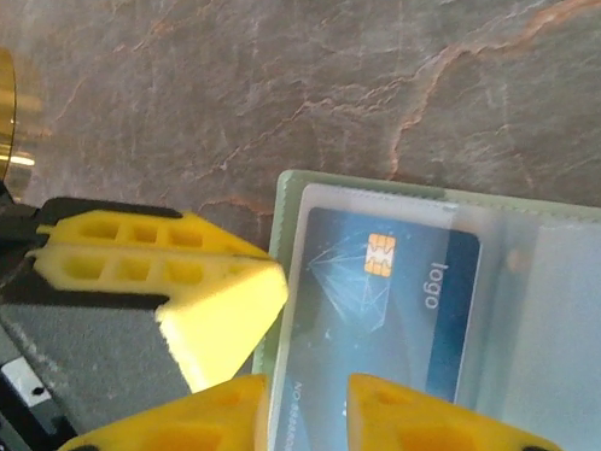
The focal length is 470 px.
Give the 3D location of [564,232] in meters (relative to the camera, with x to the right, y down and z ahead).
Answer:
(0.058, 0.001, 0.102)

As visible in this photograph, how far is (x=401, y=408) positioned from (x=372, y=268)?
6.1cm

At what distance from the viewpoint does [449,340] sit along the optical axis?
0.116 m

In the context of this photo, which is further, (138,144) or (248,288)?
(138,144)

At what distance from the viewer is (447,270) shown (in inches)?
4.62

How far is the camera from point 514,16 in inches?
4.61

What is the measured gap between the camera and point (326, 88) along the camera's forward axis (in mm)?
160

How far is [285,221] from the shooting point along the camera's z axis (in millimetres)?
170

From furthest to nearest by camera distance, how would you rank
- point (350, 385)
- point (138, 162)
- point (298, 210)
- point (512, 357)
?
point (138, 162) → point (298, 210) → point (512, 357) → point (350, 385)

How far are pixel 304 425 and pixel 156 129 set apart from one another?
0.520ft

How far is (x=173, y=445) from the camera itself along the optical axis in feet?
0.237

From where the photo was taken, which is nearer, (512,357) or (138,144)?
(512,357)

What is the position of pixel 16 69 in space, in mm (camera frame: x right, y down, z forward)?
(-245, -135, 405)

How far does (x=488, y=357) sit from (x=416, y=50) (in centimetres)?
8.7

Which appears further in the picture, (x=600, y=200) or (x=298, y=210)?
(x=298, y=210)

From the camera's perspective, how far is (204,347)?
11.8 centimetres

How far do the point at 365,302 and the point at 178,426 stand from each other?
74mm

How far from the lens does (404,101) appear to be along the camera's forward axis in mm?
138

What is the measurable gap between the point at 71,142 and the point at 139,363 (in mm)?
244

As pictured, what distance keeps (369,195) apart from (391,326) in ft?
0.120

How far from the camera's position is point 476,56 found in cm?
12.4

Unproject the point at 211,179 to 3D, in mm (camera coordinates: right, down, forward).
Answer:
(-38, -20, 203)

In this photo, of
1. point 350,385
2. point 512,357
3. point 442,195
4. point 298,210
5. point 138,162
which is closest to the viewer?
point 350,385
